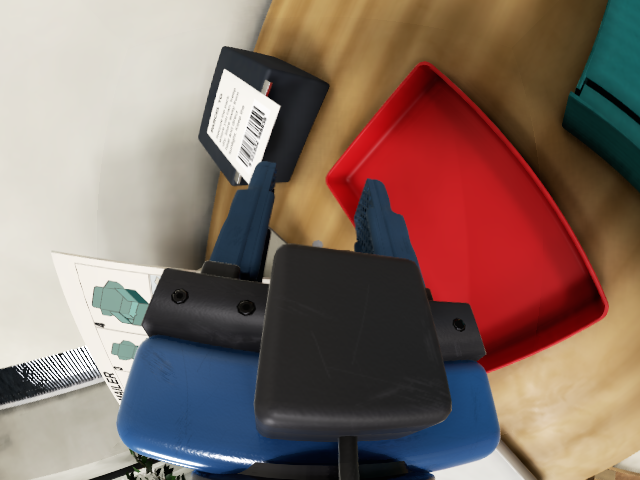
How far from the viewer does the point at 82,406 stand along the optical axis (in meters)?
1.098

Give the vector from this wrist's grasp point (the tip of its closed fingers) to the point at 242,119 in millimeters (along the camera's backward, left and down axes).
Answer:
(-76, 68, -80)

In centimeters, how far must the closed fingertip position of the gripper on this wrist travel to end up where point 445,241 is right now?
10.8

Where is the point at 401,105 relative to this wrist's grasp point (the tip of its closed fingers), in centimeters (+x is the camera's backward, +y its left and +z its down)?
(-3.5, -6.2, -7.4)

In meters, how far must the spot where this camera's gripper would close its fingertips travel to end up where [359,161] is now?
0.098

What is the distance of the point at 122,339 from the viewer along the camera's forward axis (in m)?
0.279

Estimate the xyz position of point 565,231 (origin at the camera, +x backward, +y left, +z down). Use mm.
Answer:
(-133, -156, -5)

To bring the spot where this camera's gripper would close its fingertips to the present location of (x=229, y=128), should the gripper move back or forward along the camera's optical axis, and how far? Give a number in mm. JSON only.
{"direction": "forward", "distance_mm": 94}

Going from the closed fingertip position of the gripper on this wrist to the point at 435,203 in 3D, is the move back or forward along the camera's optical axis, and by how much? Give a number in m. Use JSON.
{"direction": "forward", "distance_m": 0.044}

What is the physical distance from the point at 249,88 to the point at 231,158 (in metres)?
0.070

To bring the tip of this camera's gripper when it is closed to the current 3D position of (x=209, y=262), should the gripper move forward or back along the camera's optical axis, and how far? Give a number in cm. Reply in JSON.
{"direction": "back", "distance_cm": 7.0}

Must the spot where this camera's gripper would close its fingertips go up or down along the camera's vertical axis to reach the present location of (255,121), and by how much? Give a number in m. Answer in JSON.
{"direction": "up", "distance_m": 0.072}

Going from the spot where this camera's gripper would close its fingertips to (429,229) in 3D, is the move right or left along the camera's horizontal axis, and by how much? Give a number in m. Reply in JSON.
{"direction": "right", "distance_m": 0.085}

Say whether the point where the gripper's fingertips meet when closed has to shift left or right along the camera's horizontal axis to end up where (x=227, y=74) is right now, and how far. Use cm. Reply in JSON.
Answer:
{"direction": "left", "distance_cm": 9.1}

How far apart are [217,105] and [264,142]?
3.98 inches

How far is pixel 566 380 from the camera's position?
13.7cm

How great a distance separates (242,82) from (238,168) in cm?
8.1

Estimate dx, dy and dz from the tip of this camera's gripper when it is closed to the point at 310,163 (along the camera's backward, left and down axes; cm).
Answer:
(-13.3, 0.9, -5.2)

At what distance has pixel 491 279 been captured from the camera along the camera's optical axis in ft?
0.580

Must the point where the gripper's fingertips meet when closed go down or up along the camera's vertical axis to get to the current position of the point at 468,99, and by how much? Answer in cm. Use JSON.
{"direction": "up", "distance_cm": 5.8}
